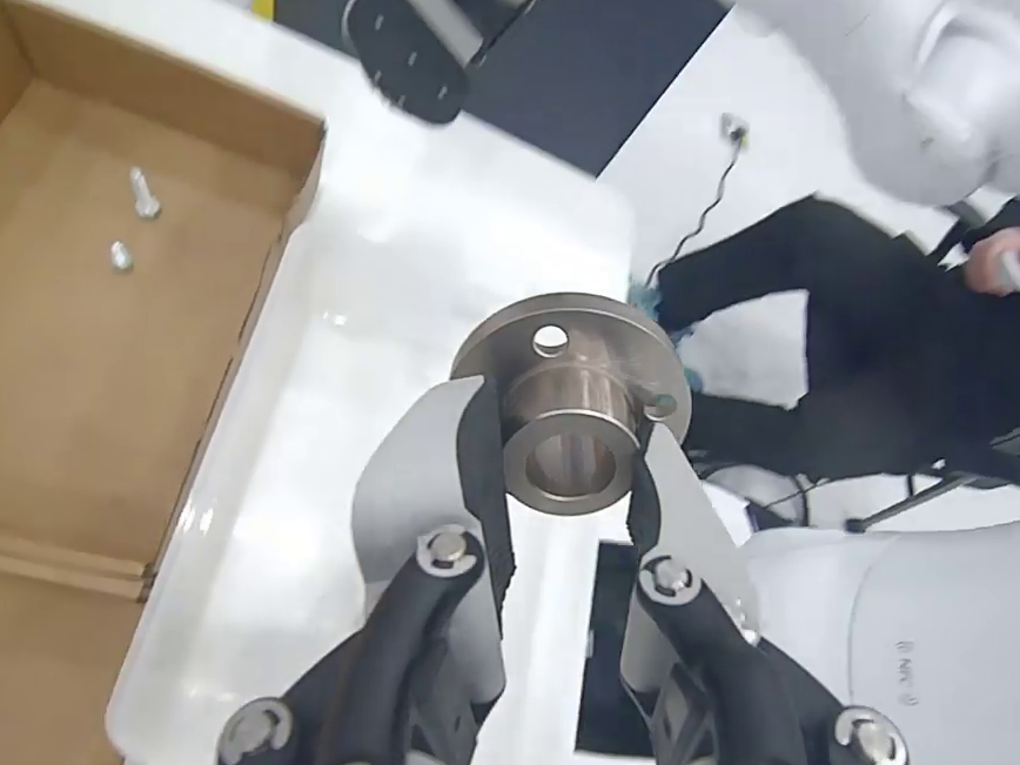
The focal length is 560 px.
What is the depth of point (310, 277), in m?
0.423
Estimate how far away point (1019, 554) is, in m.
0.320
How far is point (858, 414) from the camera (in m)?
0.996
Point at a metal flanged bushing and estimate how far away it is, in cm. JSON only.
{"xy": [583, 374], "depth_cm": 11.4}
